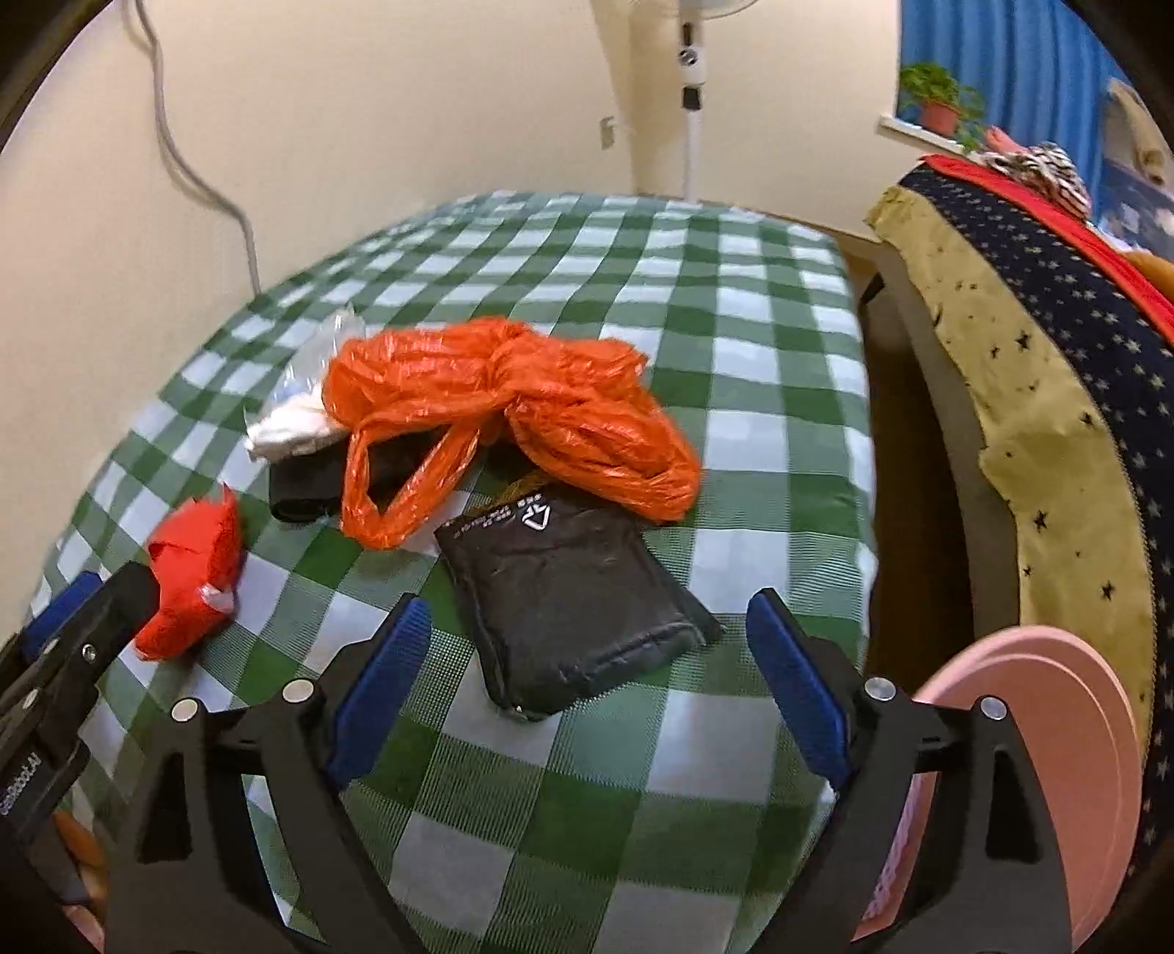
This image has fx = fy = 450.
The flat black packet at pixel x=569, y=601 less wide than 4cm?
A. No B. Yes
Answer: A. No
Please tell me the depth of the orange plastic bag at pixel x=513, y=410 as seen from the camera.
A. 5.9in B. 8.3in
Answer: A. 5.9in
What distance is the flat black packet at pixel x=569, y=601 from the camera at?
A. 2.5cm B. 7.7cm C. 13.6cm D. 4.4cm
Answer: C. 13.6cm
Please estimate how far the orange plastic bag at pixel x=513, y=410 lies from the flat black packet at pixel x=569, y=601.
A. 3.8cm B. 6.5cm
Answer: B. 6.5cm
